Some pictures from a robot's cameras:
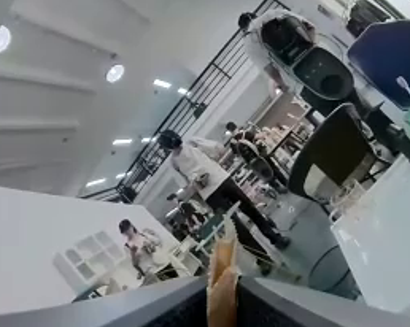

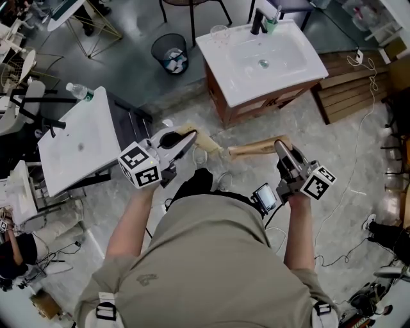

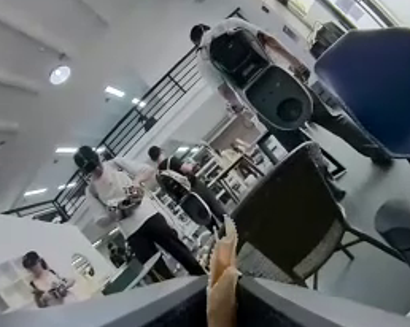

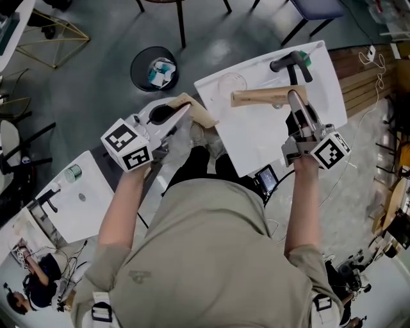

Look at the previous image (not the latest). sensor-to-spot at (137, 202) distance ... 1.79 meters
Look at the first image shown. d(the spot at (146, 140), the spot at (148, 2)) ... 3.63 meters
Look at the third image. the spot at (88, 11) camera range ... 4.48 meters
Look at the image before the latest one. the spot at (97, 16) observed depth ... 4.67 meters
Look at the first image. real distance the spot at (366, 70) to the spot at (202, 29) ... 5.74 meters
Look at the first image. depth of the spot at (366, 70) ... 0.94 meters
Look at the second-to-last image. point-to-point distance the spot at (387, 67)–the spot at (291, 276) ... 0.75 meters
